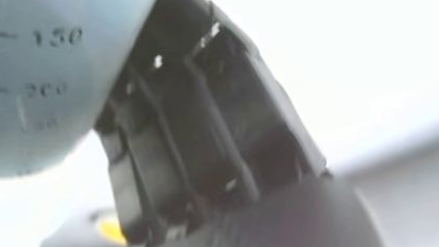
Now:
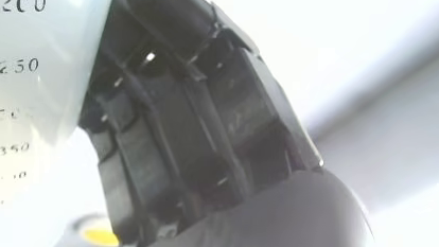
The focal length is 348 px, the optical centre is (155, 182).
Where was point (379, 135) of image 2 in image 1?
[410, 195]
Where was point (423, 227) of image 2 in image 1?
out of view
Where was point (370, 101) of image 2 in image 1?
[408, 160]
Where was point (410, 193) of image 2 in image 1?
out of view
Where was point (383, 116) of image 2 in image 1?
[418, 177]
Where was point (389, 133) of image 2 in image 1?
[421, 195]
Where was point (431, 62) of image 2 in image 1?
out of view
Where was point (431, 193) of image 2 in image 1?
out of view
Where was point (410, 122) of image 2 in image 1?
out of view
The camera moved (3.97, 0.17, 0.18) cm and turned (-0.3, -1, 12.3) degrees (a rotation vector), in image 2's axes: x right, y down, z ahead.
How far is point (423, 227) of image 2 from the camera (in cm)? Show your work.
In image 1: out of view, so can't triangulate
Estimated depth ≈ 31.9 cm
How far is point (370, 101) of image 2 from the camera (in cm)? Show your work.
In image 1: (408, 160)
Lens distortion: small
Without the rotation = (408, 160) rotated by (0.3, 1, -12.3) degrees = (407, 103)
Shift in x = 407 - 370 = 37 px
Pixels from centre = 407 - 155 = 252 px
Depth = (focal length · move right - pixels from centre · move ahead) / shift = (348 · 3.97 - 252 · 0.18) / 37 = (1381.56 - 45.36) / 37 = 1336.2 / 37 = 36.1 cm
